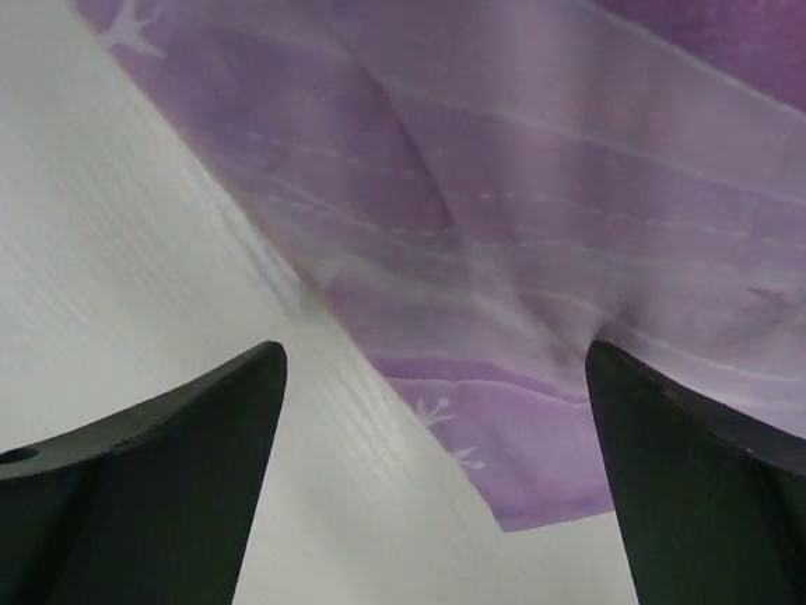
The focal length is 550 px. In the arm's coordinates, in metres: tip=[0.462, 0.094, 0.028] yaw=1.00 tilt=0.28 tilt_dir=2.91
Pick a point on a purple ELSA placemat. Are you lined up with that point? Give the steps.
Purple ELSA placemat: pixel (526, 143)
Where the gripper would land: (435, 335)
Gap right in the picture ≈ 0.019 m
Gap up in the picture ≈ 0.059 m
Picture right, in the arm's axes = (cos(yaw), sin(yaw)) = (cos(1.00), sin(1.00)) = (0.540, 0.841)
Picture up, in the arm's axes = (-sin(yaw), cos(yaw)) = (-0.841, 0.540)
Move = gap right × picture right + gap up × picture up = 0.019 × (0.540, 0.841) + 0.059 × (-0.841, 0.540) = (-0.039, 0.048) m
New position = tip + move = (0.462, 0.094) + (-0.039, 0.048) = (0.423, 0.142) m
Distance to move = √((-0.039)² + 0.048²) = 0.062 m
Lined up (within 0.02 m)? 0.062 ≥ 0.02, so no
